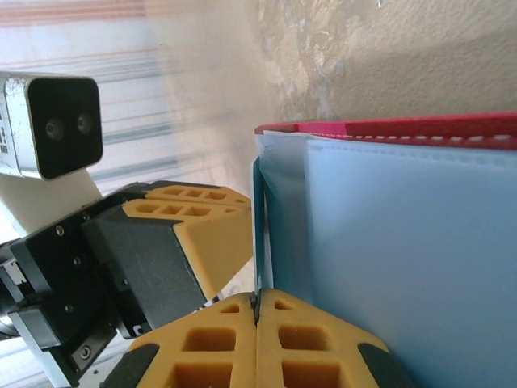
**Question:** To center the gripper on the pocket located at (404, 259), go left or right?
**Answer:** Going by the photo, right.

